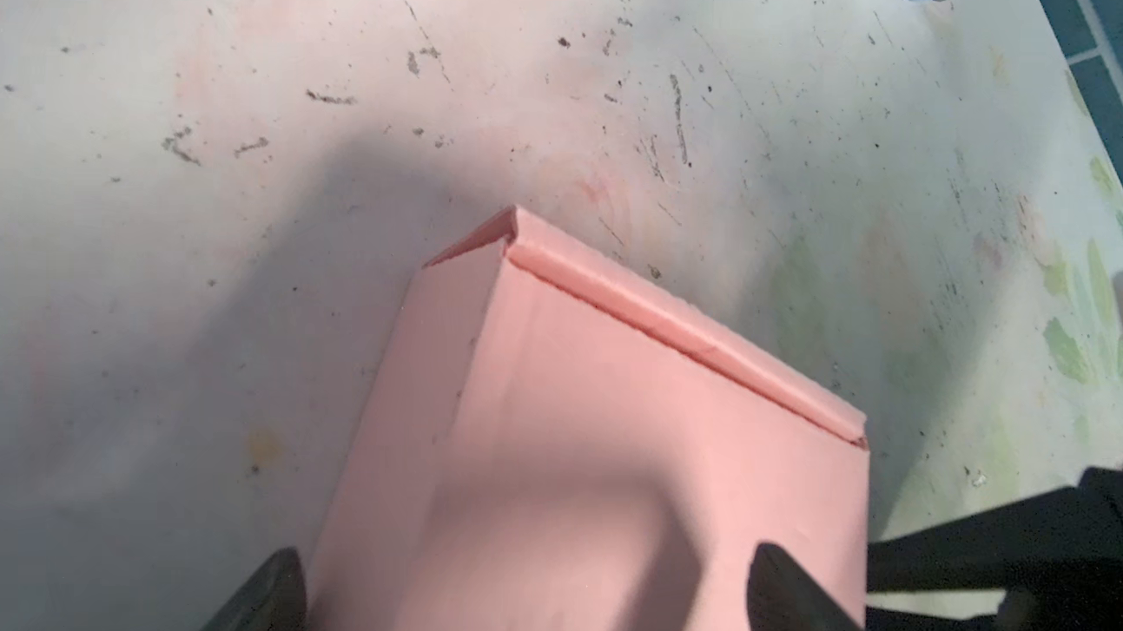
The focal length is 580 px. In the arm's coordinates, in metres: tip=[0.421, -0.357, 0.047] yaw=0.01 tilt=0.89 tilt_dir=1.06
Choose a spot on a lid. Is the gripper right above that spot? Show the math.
Lid: pixel (614, 435)
Spot straight below the gripper: (518, 575)
Error right in the picture ~ 0.013 m
Error up in the picture ~ 0.020 m
Picture right, in the arm's axes = (cos(yaw), sin(yaw)) = (cos(0.01), sin(0.01)) = (1.000, 0.010)
Picture up, in the arm's axes = (-sin(yaw), cos(yaw)) = (-0.010, 1.000)
Move = error right * picture right + error up * picture up = 0.013 * (1.000, 0.010) + 0.020 * (-0.010, 1.000) = (0.013, 0.020) m
Goal = tip + move = (0.421, -0.357) + (0.013, 0.020) = (0.434, -0.337) m
Length of the move = sqrt(0.013**2 + 0.020**2) = 0.024 m
Lined up (within 0.02 m)? 0.024 >= 0.02, so no
